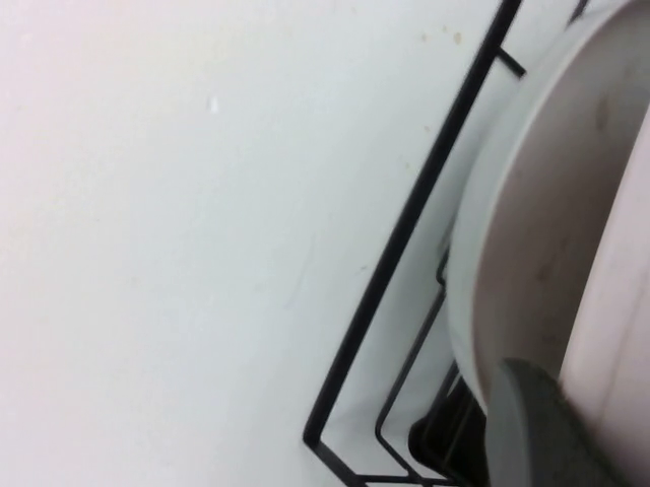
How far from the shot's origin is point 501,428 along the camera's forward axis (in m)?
0.11

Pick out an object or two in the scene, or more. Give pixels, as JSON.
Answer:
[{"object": "plate", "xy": [537, 223]}]
